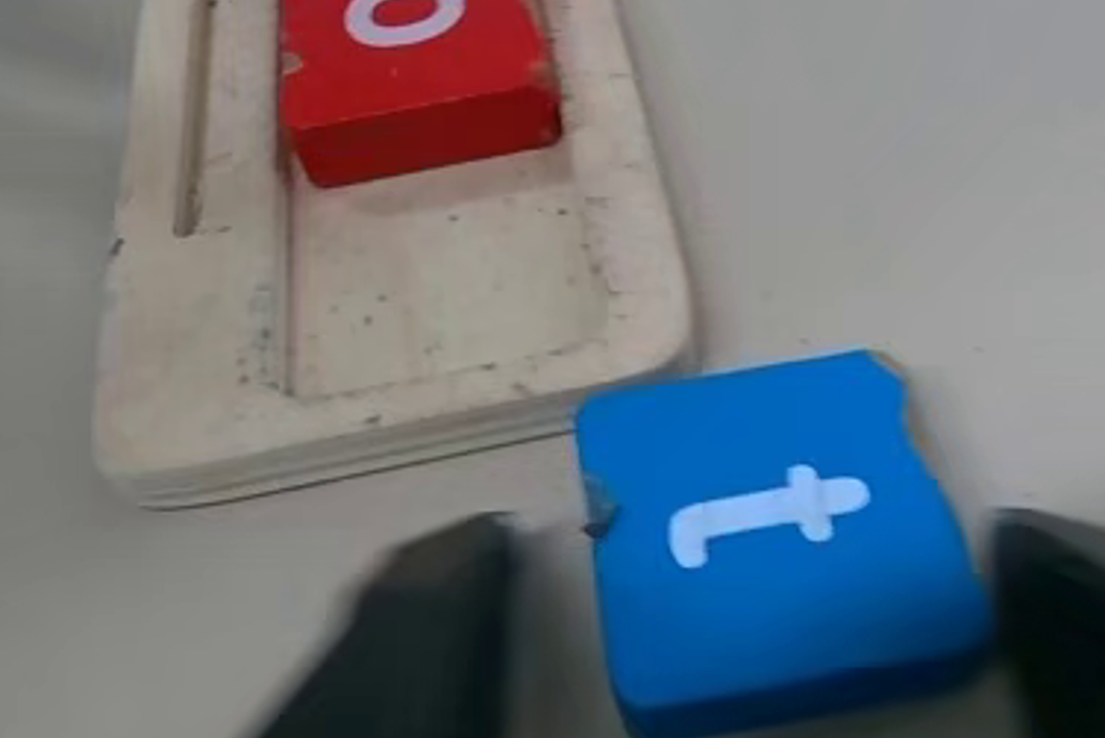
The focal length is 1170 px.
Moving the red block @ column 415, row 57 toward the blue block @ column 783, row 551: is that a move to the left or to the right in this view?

right

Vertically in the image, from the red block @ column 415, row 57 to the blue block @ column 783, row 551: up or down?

down

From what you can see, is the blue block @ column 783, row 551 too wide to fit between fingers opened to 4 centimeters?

no

